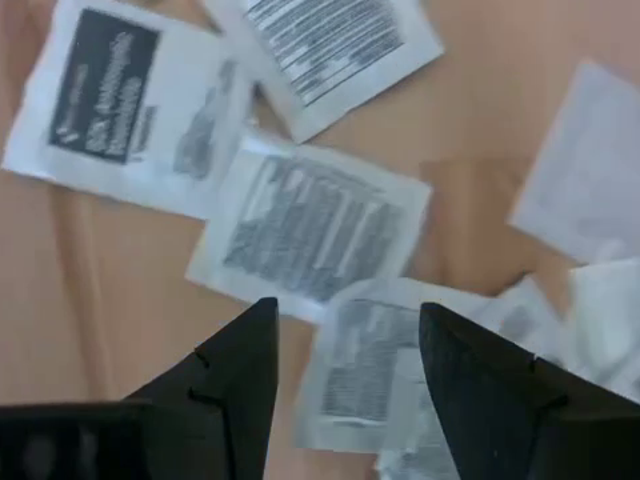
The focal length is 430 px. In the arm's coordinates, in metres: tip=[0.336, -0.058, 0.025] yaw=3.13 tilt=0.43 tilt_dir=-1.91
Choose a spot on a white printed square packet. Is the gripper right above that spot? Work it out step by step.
White printed square packet: pixel (312, 230)
Going straight down, the gripper lands at: (342, 312)
Offset right in the image ≈ -0.009 m
Offset up in the image ≈ 0.023 m
Image right, in the arm's axes = (cos(yaw), sin(yaw)) = (cos(3.13), sin(3.13)) = (-1.000, 0.012)
Image up, in the arm's axes = (-sin(yaw), cos(yaw)) = (-0.012, -1.000)
Move = offset right · image right + offset up · image up = -0.009 · (-1.000, 0.012) + 0.023 · (-0.012, -1.000) = (0.009, -0.023) m
Goal = tip + move = (0.336, -0.058) + (0.009, -0.023) = (0.345, -0.081) m
Distance to move = √(0.009² + (-0.023)²) = 0.025 m
Lined up (within 0.02 m)? 0.025 ≥ 0.02, so no
